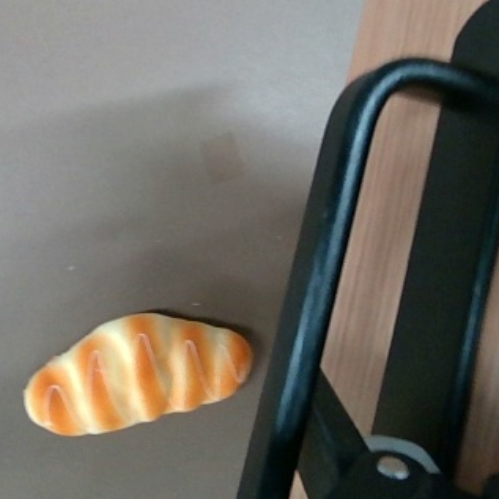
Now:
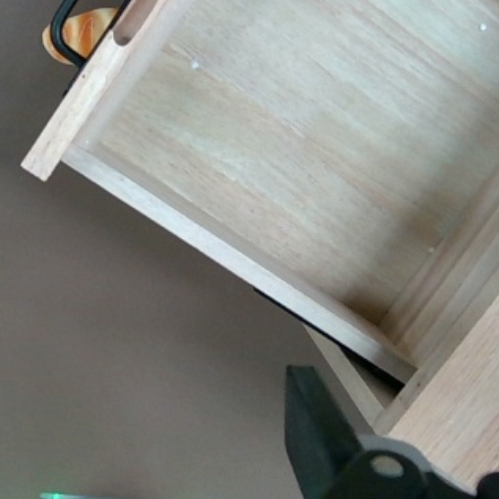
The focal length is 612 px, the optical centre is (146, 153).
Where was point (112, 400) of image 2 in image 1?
out of view
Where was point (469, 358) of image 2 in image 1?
out of view
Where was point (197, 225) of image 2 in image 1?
out of view
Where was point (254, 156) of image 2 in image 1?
out of view
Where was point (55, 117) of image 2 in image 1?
out of view
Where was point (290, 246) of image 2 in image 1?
out of view
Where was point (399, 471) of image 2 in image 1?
on the gripper
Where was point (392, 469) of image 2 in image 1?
on the gripper
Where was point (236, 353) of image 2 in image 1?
out of view
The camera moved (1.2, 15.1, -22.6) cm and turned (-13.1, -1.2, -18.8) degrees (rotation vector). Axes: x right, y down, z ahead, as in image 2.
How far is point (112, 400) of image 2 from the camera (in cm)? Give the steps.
Same point in image 1: out of view, so can't triangulate
Depth by eye ~ 68.8 cm
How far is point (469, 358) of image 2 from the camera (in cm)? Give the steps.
Same point in image 1: out of view, so can't triangulate
Depth by eye ~ 34.6 cm
